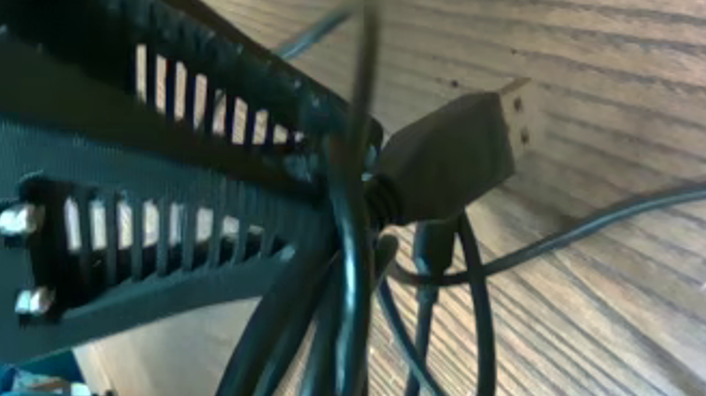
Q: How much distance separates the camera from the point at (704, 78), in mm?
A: 182 mm.
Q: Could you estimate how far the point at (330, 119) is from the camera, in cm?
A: 14.1 cm.
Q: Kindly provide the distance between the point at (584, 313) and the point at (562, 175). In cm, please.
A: 3.9 cm.
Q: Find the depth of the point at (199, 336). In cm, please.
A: 43.5 cm.
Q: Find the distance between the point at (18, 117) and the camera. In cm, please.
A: 9.5 cm.
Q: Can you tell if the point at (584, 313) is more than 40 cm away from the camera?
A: Nope.
